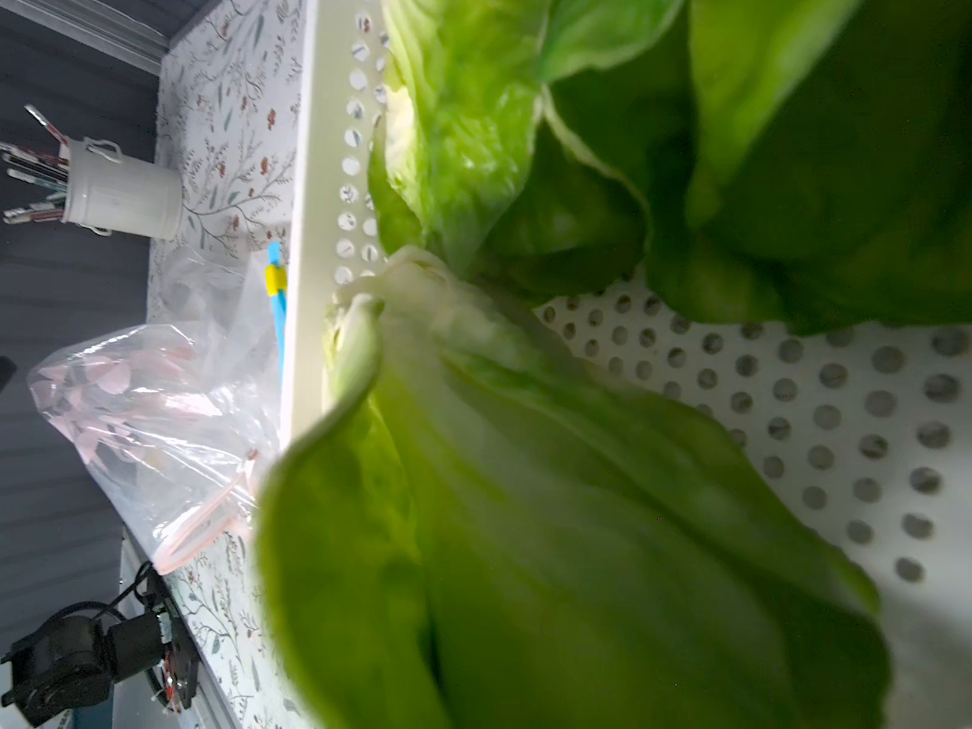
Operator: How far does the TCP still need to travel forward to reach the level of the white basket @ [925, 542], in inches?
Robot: 0.6 inches
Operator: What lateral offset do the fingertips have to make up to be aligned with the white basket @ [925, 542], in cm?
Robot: right by 12.9 centimeters
